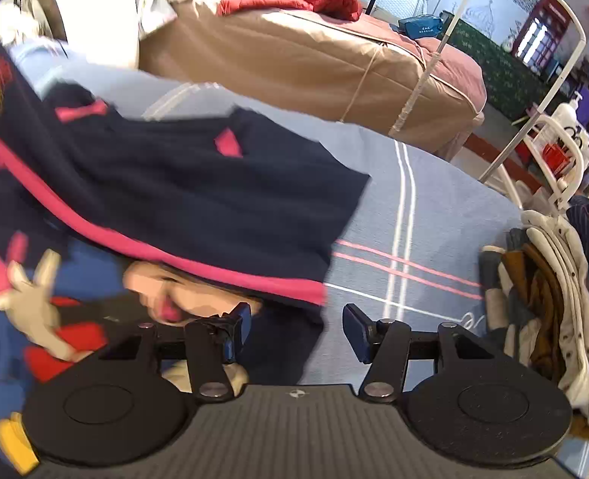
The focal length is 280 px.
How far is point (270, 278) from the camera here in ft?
0.65

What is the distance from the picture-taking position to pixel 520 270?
192 millimetres

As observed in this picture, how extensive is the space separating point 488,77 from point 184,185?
11.638ft

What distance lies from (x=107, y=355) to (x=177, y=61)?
119.9 cm

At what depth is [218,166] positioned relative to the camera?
0.22m

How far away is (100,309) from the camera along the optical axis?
0.546 ft

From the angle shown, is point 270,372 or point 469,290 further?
point 469,290

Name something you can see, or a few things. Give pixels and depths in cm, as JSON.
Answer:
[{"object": "navy garment", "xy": [207, 189], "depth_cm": 22.1}]

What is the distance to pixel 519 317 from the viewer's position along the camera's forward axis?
177 mm

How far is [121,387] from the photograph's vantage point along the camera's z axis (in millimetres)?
50

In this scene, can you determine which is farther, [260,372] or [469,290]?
[469,290]

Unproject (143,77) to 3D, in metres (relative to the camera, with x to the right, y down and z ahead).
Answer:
(-0.230, -0.244, 0.328)

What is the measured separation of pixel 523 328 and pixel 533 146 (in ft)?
2.67

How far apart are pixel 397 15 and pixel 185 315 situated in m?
2.85

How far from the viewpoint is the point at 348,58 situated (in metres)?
0.77

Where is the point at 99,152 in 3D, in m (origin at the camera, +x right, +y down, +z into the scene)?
(-0.184, -0.081, 0.209)

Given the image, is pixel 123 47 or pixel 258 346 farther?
pixel 123 47

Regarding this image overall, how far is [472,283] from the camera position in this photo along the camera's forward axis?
248 millimetres
